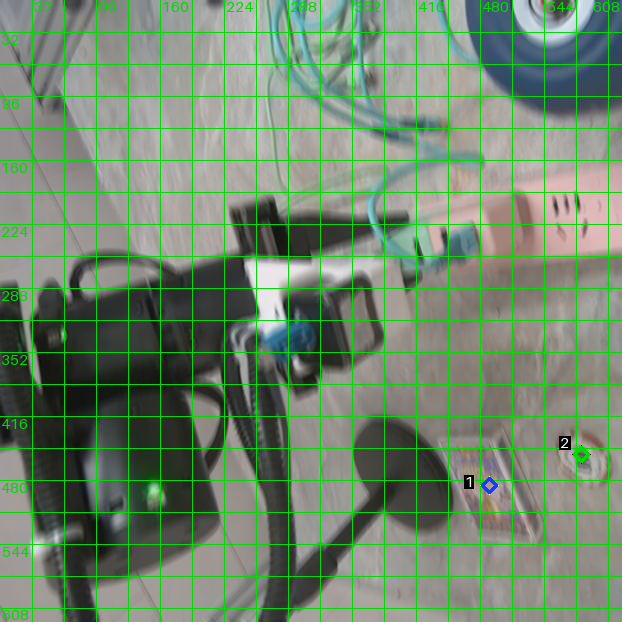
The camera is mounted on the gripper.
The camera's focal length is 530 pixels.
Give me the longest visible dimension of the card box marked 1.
That's around 0.093 metres.
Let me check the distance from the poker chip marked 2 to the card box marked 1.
About 0.083 metres, straight-line.
